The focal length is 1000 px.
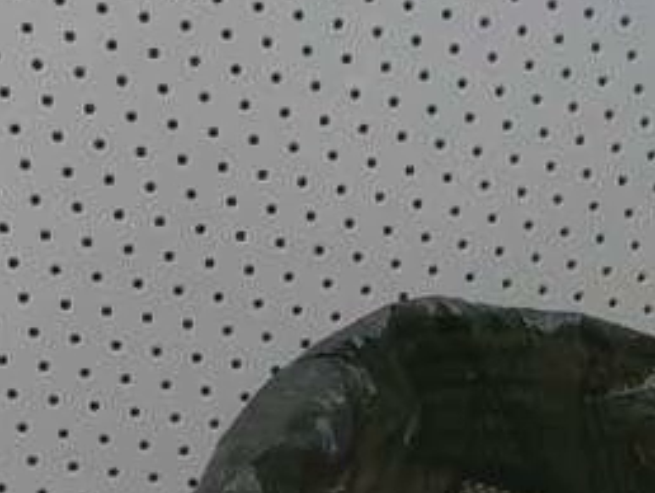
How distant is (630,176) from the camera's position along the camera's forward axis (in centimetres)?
51.6

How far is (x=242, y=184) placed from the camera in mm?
456

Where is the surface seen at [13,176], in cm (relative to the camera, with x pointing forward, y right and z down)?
(42.5, -13.6, -3.1)

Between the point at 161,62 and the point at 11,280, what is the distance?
0.381 ft

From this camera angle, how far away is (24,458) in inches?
16.77

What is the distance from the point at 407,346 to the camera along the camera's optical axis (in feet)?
0.933

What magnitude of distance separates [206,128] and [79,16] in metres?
0.073

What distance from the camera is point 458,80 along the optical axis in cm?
48.8

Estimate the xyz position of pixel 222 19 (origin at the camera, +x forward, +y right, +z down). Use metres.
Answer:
(0.452, -0.047, -0.099)

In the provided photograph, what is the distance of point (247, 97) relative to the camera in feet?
1.497

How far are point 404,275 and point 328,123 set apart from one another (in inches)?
3.09

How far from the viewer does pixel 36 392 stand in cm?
42.8

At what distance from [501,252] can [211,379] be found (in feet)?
0.492

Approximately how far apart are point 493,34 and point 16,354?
262 millimetres

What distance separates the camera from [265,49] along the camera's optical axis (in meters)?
0.459

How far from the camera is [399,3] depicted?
1.568 ft

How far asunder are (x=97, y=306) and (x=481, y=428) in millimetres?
203

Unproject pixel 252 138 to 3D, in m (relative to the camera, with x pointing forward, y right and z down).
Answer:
(0.460, -0.035, -0.048)
